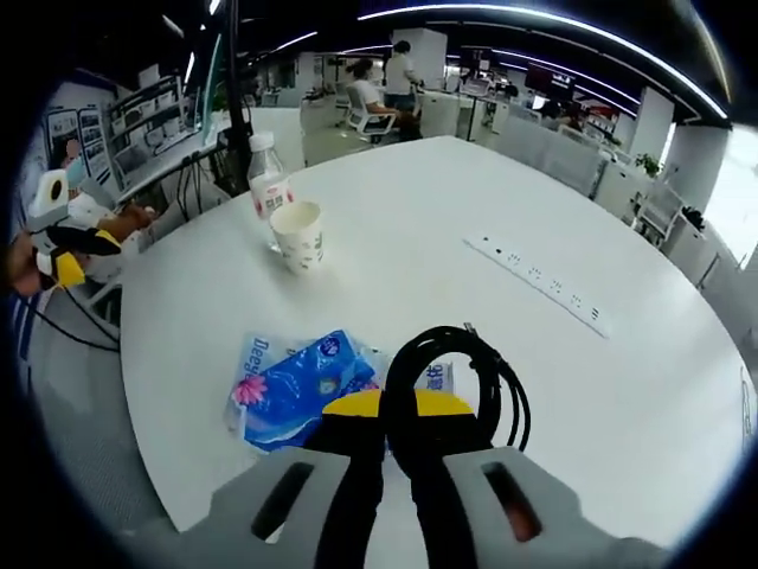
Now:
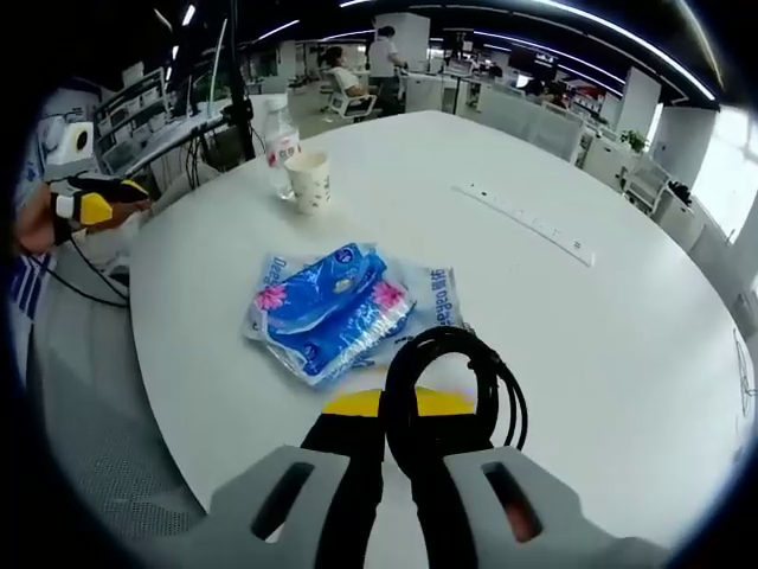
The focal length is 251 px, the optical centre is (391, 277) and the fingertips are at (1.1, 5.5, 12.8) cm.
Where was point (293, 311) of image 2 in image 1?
[274, 410]
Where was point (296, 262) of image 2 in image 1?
[279, 345]
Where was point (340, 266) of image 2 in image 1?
[325, 359]
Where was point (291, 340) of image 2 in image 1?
[272, 447]
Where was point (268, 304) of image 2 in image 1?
[247, 398]
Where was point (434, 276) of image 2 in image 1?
[430, 373]
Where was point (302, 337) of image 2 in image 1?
[283, 444]
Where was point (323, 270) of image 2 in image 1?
[307, 364]
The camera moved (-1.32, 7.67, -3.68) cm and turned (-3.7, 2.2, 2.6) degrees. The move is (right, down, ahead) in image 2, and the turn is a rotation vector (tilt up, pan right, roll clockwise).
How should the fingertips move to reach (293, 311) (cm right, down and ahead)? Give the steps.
Same point in image 1: (274, 410)
Lens distortion: too large to triangulate
Depth by eye ≈ 21.6 cm
Right of the camera ≈ -9.0 cm
Down from the camera ≈ 3.1 cm
From the fingertips = (right, down, depth) − fingertips = (-9.0, 3.1, 21.6) − (1.1, 5.5, 12.8) = (-10.1, -2.4, 8.8) cm
If I closed now, would that point be between the fingertips? no
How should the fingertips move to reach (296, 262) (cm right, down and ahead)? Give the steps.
Same point in image 1: (279, 345)
Lens distortion: too large to triangulate
Depth by eye ≈ 26.9 cm
Right of the camera ≈ -10.7 cm
Down from the camera ≈ -1.7 cm
From the fingertips = (right, down, depth) − fingertips = (-10.7, -1.7, 26.9) − (1.1, 5.5, 12.8) = (-11.8, -7.2, 14.1) cm
If I closed now, would that point be between the fingertips? no
